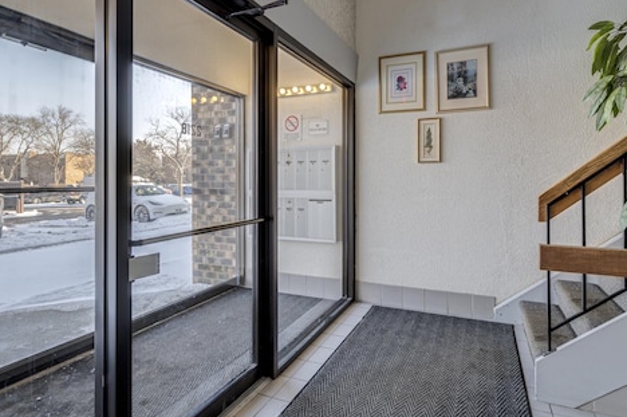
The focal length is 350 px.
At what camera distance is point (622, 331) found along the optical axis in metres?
1.73

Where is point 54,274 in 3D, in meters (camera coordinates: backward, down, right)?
(-2.09, 0.35, -1.39)

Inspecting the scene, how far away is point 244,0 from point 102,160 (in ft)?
3.61

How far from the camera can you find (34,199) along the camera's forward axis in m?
1.91

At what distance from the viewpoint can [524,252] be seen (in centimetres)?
286

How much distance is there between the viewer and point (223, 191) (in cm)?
222

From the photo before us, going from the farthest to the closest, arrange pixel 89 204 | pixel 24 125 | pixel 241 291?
pixel 241 291 → pixel 24 125 → pixel 89 204

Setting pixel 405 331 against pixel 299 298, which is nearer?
pixel 405 331

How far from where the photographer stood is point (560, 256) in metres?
1.84

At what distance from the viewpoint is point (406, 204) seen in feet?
10.7

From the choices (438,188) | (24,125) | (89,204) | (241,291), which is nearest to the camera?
(89,204)

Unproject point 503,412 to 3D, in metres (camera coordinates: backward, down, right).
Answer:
(-1.89, 1.10, 1.03)

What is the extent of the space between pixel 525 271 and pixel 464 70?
1819mm

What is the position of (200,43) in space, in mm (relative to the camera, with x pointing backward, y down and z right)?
(-2084, -977, -657)

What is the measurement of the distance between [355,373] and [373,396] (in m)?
0.25

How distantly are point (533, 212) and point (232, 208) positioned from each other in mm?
2419

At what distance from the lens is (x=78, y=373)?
6.23ft

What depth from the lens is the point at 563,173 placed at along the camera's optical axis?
269 cm

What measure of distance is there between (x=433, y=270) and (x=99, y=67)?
287 centimetres

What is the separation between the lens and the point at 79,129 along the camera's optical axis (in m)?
1.80

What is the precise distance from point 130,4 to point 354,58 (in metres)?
2.36

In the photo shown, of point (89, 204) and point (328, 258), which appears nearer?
point (89, 204)
